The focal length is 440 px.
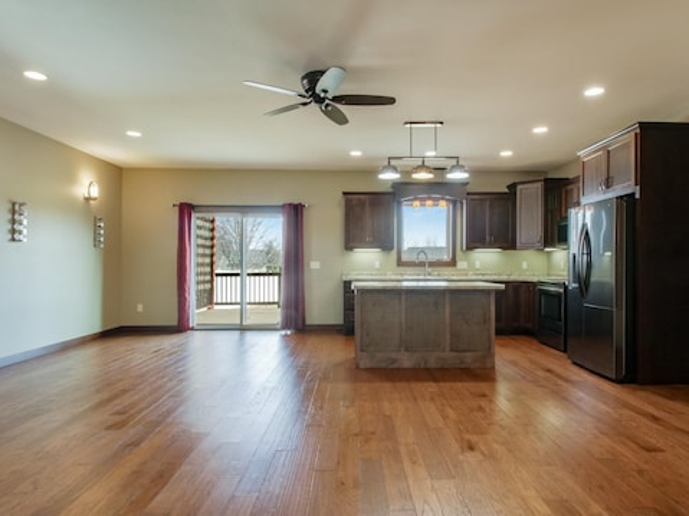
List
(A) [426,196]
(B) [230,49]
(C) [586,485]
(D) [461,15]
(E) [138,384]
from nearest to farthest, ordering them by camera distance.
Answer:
(C) [586,485], (D) [461,15], (B) [230,49], (E) [138,384], (A) [426,196]

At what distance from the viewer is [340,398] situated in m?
3.74

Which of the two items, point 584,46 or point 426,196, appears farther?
point 426,196

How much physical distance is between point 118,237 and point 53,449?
17.6ft

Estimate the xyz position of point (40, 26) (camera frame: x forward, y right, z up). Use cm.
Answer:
(303, -201, 154)

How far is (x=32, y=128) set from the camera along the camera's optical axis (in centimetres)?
544

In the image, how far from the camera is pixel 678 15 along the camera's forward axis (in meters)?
2.66

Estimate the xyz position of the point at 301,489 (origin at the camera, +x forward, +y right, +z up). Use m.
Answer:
(2.25, -0.22, -1.18)

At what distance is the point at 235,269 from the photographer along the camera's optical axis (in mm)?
8257

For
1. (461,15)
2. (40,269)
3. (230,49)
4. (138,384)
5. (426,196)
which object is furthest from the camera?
(426,196)

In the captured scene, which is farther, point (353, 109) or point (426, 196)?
point (426, 196)

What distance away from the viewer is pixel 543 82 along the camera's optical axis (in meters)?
3.79

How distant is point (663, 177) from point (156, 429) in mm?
4848

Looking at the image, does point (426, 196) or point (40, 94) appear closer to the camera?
point (40, 94)

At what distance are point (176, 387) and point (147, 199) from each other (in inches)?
177

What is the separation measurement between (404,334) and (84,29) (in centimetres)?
385

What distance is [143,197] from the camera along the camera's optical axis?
25.1ft

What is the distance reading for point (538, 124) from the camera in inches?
196

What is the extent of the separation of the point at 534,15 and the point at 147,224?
22.1ft

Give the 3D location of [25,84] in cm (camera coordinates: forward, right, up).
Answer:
(404, -282, 154)

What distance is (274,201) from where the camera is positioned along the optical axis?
763cm

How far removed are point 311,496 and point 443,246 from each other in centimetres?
592

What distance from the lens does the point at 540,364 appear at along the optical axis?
4.98 metres
